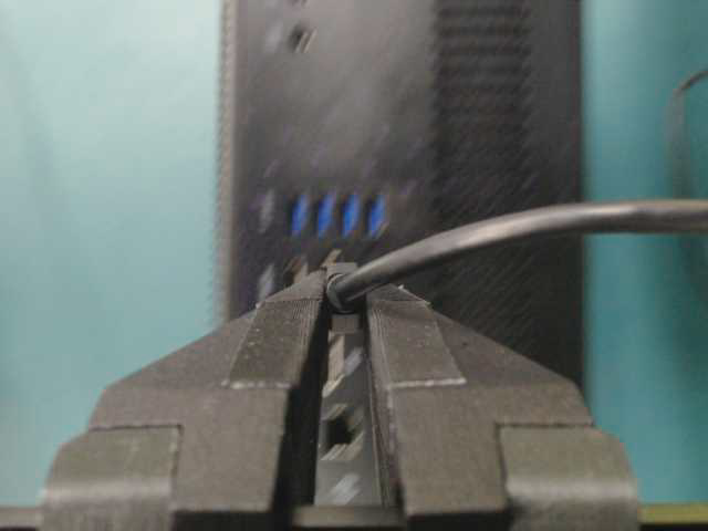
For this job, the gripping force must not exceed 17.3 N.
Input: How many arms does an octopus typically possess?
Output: Eight arms
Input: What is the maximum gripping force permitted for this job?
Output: 17.3 N
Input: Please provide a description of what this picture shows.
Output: A dark two-jawed gripper holds the end of a black cable in front of a dark panel with a row of four blue ports, set against a teal background.
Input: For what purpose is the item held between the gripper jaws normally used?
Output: Carrying data or power
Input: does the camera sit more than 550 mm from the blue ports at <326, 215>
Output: No
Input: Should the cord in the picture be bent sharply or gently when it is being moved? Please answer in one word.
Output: Gently
